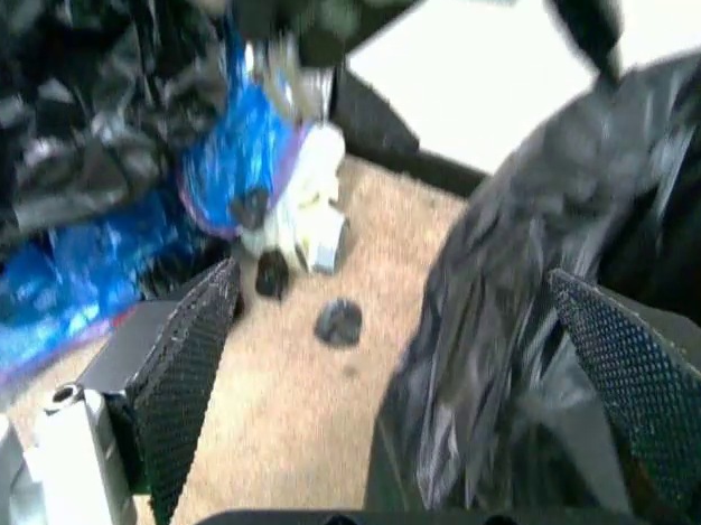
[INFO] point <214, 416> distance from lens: 44.4 cm
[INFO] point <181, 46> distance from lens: 45.2 cm
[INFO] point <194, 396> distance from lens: 9.1 cm
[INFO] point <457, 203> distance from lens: 62.2 cm
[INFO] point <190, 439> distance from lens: 9.0 cm
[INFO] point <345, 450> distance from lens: 40.9 cm
